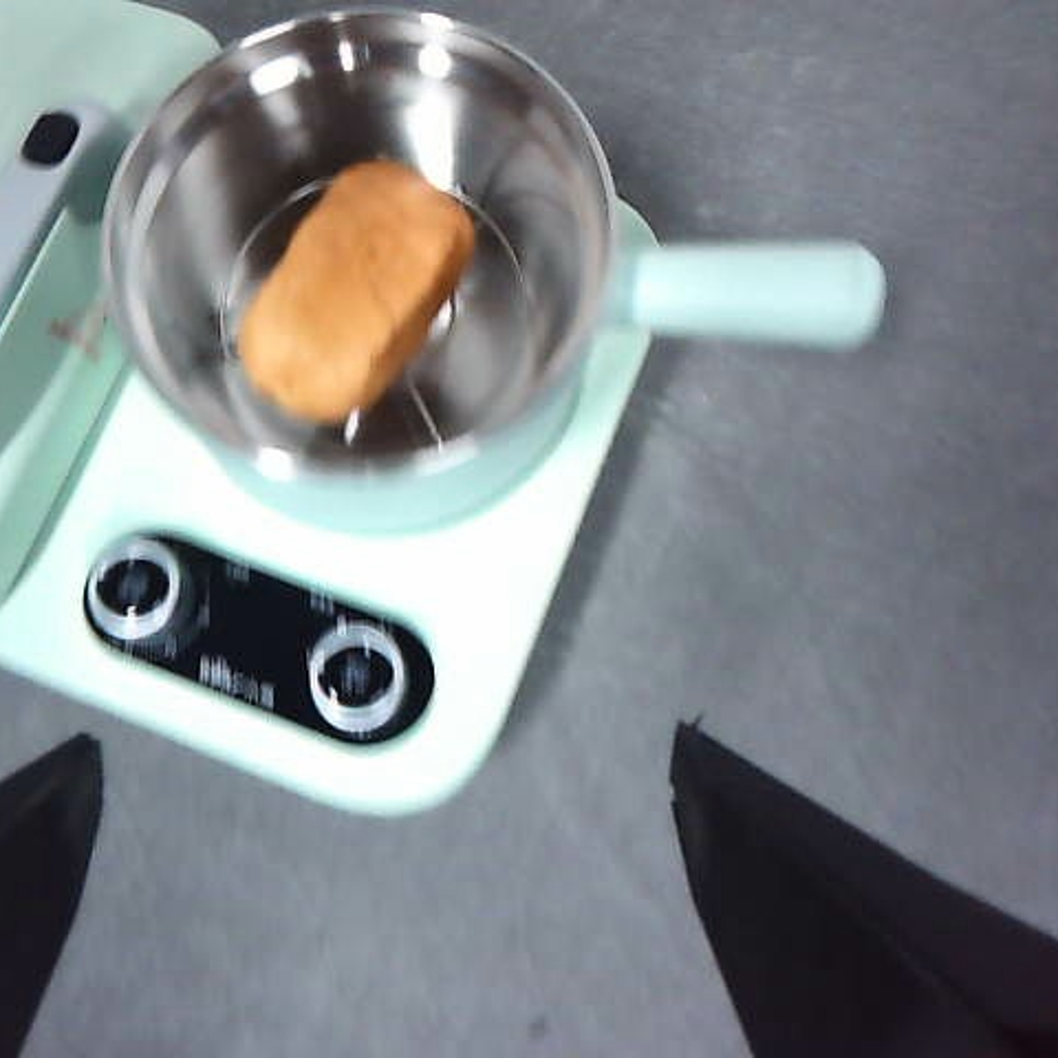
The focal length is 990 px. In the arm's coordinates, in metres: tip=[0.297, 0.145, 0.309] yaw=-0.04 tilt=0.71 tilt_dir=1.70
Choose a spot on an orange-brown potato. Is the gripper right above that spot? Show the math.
Orange-brown potato: pixel (351, 289)
Going straight down, the gripper lands at: (486, 829)
Offset right in the image ≈ -0.031 m
Offset up in the image ≈ 0.150 m
Image right, in the arm's axes = (cos(yaw), sin(yaw)) = (cos(-0.04), sin(-0.04)) = (0.999, -0.040)
Image up, in the arm's axes = (-sin(yaw), cos(yaw)) = (0.040, 0.999)
Move = offset right × image right + offset up × image up = -0.031 × (0.999, -0.040) + 0.150 × (0.040, 0.999) = (-0.025, 0.151) m
New position = tip + move = (0.297, 0.145) + (-0.025, 0.151) = (0.272, 0.296) m
Distance to move = √((-0.025)² + 0.151²) = 0.153 m
Lined up (within 0.02 m)? 0.153 ≥ 0.02, so no
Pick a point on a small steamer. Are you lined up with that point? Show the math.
Small steamer: pixel (166, 166)
Going straight down, the gripper lands at: (486, 829)
Offset right in the image ≈ -0.086 m
Offset up in the image ≈ 0.188 m
Image right, in the arm's axes = (cos(yaw), sin(yaw)) = (cos(-0.04), sin(-0.04)) = (0.999, -0.040)
Image up, in the arm's axes = (-sin(yaw), cos(yaw)) = (0.040, 0.999)
Move = offset right × image right + offset up × image up = -0.086 × (0.999, -0.040) + 0.188 × (0.040, 0.999) = (-0.078, 0.191) m
New position = tip + move = (0.297, 0.145) + (-0.078, 0.191) = (0.219, 0.336) m
Distance to move = √((-0.078)² + 0.191²) = 0.206 m
Lined up (within 0.02 m)? 0.206 ≥ 0.02, so no
